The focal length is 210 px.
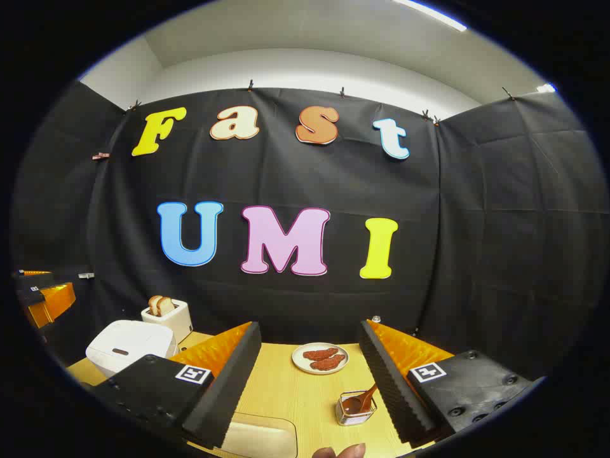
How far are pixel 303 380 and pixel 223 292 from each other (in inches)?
20.34

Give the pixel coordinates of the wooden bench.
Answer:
[295,394]

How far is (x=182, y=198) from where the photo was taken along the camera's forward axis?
2.522 ft

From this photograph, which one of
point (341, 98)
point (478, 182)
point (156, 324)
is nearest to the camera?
point (156, 324)

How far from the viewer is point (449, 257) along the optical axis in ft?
2.669

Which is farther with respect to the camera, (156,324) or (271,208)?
(271,208)

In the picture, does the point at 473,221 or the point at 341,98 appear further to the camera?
the point at 341,98

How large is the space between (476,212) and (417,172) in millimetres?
400

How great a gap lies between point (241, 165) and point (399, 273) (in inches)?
36.03

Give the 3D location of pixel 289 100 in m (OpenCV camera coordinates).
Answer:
(-0.085, -0.748, 0.842)

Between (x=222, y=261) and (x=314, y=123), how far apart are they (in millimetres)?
831

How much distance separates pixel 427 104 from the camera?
39.83 inches

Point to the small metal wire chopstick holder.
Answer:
(356, 409)

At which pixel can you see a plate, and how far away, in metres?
[320, 358], 0.570 metres

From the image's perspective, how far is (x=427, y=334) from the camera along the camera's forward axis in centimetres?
76.1

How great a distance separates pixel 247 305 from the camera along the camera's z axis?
0.785 metres

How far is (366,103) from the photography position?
920 mm

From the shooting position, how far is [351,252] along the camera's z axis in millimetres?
844

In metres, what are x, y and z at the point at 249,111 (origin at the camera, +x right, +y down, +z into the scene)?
(-0.279, -0.660, 0.818)

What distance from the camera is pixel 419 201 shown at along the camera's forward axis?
90.9cm
